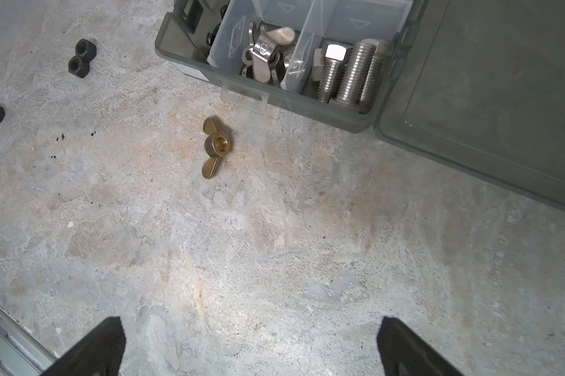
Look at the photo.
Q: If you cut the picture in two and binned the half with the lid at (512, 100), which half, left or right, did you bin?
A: right
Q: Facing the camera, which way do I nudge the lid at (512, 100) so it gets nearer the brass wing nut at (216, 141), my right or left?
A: right
